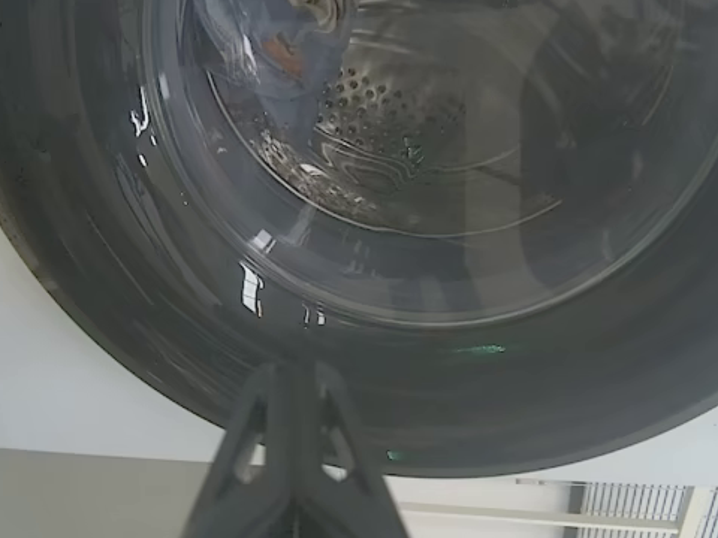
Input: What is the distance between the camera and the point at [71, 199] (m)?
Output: Estimated at 0.359 m.
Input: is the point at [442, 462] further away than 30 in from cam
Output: No.
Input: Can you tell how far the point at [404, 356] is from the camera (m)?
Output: Close to 0.420 m.
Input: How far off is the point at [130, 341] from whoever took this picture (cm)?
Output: Around 39.9 cm.
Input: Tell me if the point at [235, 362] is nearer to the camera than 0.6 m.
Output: Yes.
